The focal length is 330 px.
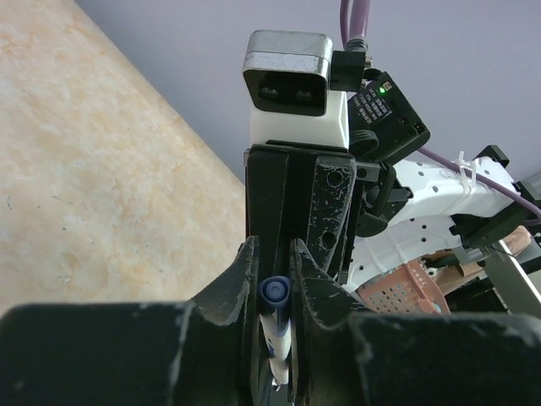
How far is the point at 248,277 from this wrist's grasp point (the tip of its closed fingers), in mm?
53

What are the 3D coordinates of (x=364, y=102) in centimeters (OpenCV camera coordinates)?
(6.7, -7.5, 24.6)

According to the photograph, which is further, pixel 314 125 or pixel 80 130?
pixel 80 130

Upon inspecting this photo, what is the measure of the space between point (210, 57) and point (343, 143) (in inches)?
23.87

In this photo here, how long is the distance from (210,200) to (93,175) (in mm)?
230

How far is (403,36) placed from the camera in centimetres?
62.6

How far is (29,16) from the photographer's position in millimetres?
507

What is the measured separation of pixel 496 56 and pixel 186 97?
0.638 metres

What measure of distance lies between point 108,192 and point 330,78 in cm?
39.8

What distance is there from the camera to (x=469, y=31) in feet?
1.994

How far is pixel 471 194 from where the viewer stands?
0.373 metres

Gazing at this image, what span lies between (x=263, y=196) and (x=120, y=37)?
0.699 m

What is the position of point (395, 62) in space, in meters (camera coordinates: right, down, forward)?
(0.238, -0.279, 0.648)

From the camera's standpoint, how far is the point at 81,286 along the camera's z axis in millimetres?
361

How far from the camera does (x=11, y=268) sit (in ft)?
1.039

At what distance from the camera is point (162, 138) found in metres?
0.622

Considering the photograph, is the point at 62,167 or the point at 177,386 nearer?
the point at 177,386

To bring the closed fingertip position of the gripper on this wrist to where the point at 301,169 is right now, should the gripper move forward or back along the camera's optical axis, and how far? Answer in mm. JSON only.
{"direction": "forward", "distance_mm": 34}

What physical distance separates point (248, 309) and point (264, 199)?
0.343 ft

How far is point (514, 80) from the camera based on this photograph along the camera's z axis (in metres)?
0.641

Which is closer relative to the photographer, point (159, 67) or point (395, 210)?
point (395, 210)

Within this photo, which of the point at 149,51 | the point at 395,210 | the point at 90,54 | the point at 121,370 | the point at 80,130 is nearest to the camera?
the point at 121,370

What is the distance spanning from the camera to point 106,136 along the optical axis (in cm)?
50.7

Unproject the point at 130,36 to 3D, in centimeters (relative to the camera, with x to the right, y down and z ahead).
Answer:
(-30.6, -35.3, 69.2)

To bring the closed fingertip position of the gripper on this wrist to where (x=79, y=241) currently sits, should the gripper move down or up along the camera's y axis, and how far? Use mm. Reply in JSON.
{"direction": "down", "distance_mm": 26}

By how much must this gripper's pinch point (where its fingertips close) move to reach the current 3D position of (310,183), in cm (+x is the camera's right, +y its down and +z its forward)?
(1.9, -3.0, 3.3)

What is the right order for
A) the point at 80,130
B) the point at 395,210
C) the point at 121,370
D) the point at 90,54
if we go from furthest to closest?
the point at 90,54
the point at 80,130
the point at 395,210
the point at 121,370
